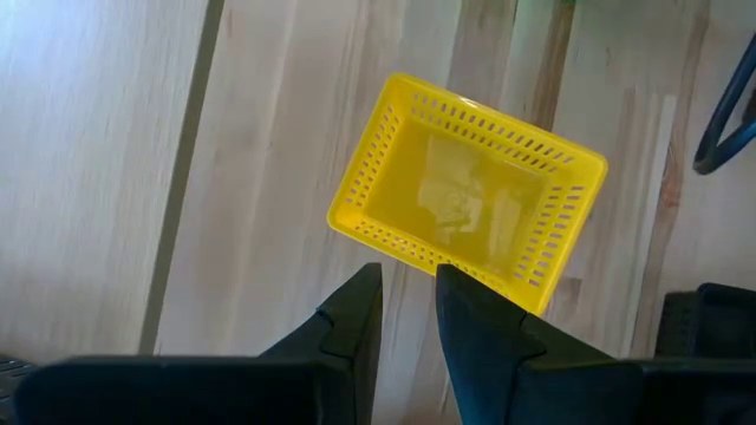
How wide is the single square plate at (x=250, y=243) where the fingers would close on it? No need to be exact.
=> There isn't a single square plate in this view.
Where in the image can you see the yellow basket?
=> (x=467, y=195)
